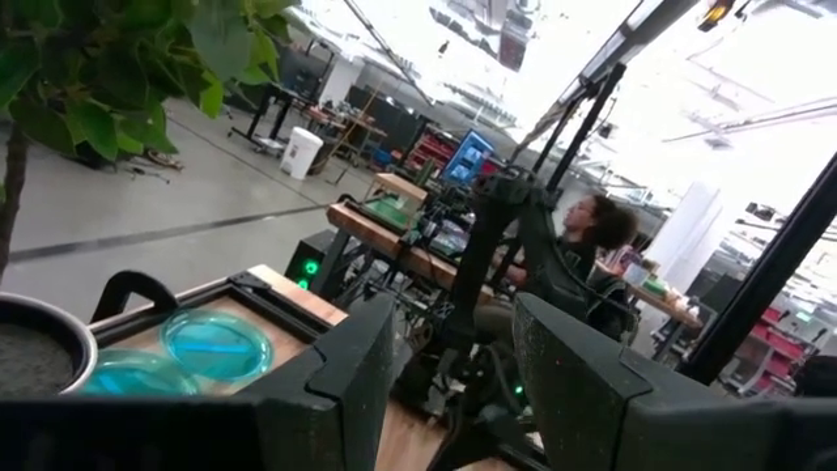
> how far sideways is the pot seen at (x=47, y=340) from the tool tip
To be in line with the pot seen at (x=47, y=340), the fingertips should slide 30.8 cm to the left.
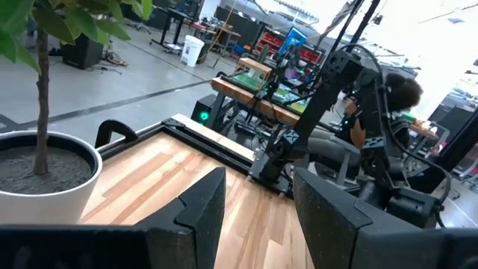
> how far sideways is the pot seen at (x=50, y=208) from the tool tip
To be in line with the pot seen at (x=50, y=208), the fingertips should slide 22.4 cm to the left.
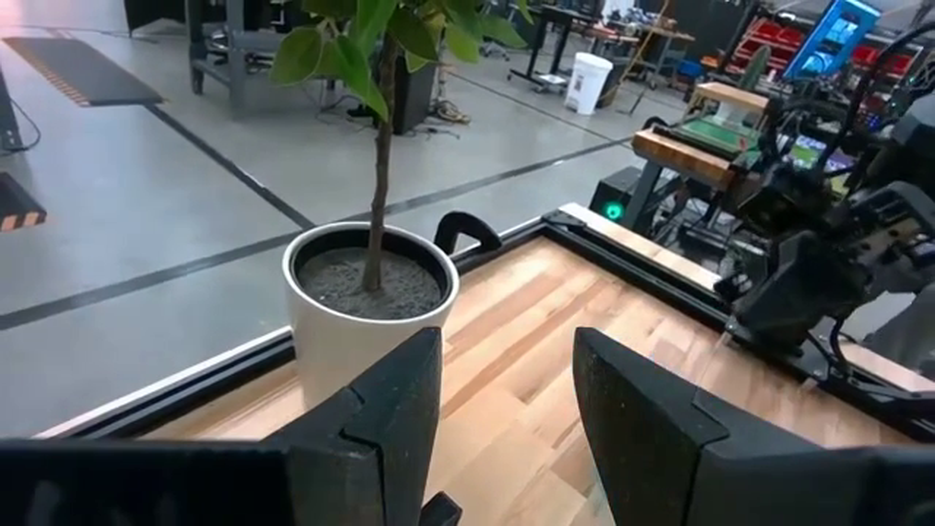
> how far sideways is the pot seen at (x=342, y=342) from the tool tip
To be in line with the pot seen at (x=342, y=342), the fingertips should slide 9.7 cm to the left.
